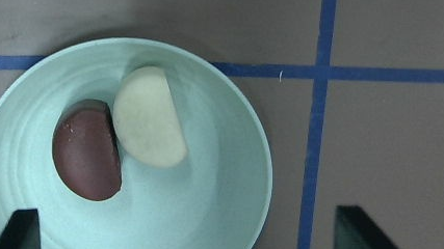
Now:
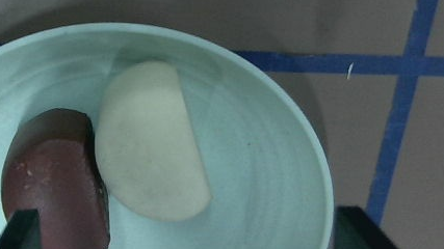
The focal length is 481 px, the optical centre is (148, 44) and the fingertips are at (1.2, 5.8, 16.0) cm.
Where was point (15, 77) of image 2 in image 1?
[61, 78]
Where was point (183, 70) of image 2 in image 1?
[169, 73]
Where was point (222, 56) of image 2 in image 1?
[193, 61]
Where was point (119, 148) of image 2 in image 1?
[127, 114]
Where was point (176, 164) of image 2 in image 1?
[163, 125]
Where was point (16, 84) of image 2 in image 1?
[62, 83]
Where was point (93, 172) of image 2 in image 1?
[111, 132]
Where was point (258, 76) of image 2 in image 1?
[218, 74]
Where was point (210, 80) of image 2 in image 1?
[187, 80]
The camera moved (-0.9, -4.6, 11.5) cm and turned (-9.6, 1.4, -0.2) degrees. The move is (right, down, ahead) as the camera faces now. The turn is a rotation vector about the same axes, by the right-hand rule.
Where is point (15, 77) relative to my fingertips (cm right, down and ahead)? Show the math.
Same point in image 1: (61, 78)
Lens distortion: small
Corrected for the turn = (61, 78) rotated by (9.6, -1.4, 0.2) degrees = (49, -3)
Parallax in y = -3 − 77 = -80 px
Pixels from centre = -3 − 44 = -47 px
Depth = (focal length × move down − pixels from centre × move ahead) ÷ parallax = (481 × (-4.6) − (-47) × 11.5) ÷ (-80) = (-2212.6 − (-540.5)) ÷ (-80) = -1672.1 ÷ (-80) = 20.9 cm
Right of the camera = (x − centre x) × depth ÷ focal length = (15 − 148) × 20.9 ÷ 481 = -5.8 cm
Down from the camera = (y − centre y) × depth ÷ focal length = (77 − 44) × 20.9 ÷ 481 = 1.4 cm
Offset = (right, down, depth) − fingertips = (-5.8, 1.4, 20.9) − (1.2, 5.8, 16.0) = (-7.0, -4.4, 4.9) cm
Between the fingers? no
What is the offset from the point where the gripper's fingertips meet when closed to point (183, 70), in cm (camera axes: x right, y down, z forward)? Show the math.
Same point in image 1: (169, 73)
Lens distortion: small
Corrected for the turn = (169, 73) rotated by (9.6, -1.4, 0.2) degrees = (157, -8)
Parallax in y = -8 − 70 = -78 px
Pixels from centre = -8 − 44 = -52 px
Depth = (focal length × move down − pixels from centre × move ahead) ÷ parallax = (481 × (-4.6) − (-52) × 11.5) ÷ (-78) = (-2212.6 − (-598)) ÷ (-78) = -1614.6 ÷ (-78) = 20.7 cm
Right of the camera = (x − centre x) × depth ÷ focal length = (183 − 148) × 20.7 ÷ 481 = 1.5 cm
Down from the camera = (y − centre y) × depth ÷ focal length = (70 − 44) × 20.7 ÷ 481 = 1.1 cm
Offset = (right, down, depth) − fingertips = (1.5, 1.1, 20.7) − (1.2, 5.8, 16.0) = (0.3, -4.7, 4.7) cm
Between the fingers? no
